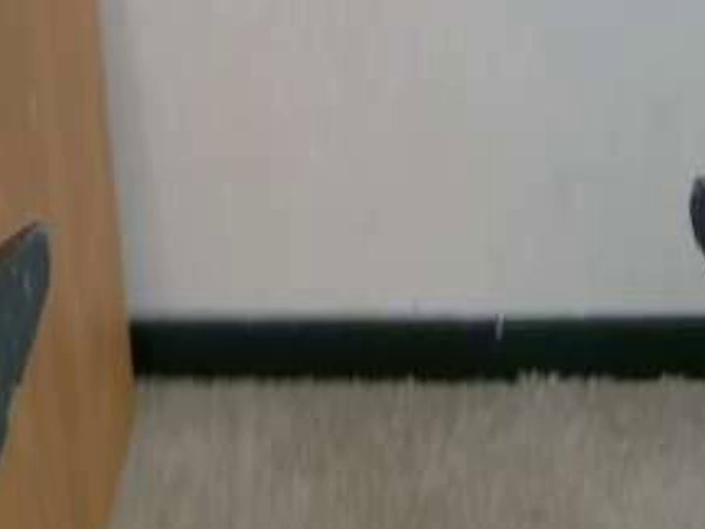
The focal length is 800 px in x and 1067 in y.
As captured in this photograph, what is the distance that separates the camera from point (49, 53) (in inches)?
19.99

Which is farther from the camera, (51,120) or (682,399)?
(682,399)

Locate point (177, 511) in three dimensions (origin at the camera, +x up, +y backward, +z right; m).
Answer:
(-0.152, -0.671, -0.145)

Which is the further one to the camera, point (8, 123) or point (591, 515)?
point (591, 515)

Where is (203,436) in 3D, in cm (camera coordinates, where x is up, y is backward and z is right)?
(-11.5, -73.2, -13.6)

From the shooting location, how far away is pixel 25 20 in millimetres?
463

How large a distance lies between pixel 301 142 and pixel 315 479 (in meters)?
0.22

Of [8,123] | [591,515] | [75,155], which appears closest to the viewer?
[8,123]

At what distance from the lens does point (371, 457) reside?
2.389 feet

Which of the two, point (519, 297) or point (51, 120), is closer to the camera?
point (51, 120)

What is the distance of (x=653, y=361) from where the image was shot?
0.83 m

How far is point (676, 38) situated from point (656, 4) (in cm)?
3.3

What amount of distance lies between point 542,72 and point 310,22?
0.696ft

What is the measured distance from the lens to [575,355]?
823 millimetres

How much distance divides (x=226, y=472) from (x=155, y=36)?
291 mm

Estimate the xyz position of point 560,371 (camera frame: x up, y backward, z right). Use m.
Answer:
(-0.078, -0.824, 0.208)

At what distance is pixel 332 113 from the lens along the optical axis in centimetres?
71.9

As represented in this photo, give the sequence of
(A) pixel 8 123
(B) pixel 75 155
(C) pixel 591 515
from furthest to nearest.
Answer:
(C) pixel 591 515, (B) pixel 75 155, (A) pixel 8 123

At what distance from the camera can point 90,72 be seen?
1.970 ft

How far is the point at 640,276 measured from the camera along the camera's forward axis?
811mm

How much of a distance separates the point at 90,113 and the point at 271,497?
28.2cm

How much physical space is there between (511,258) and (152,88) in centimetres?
36.5

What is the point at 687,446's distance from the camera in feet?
2.47
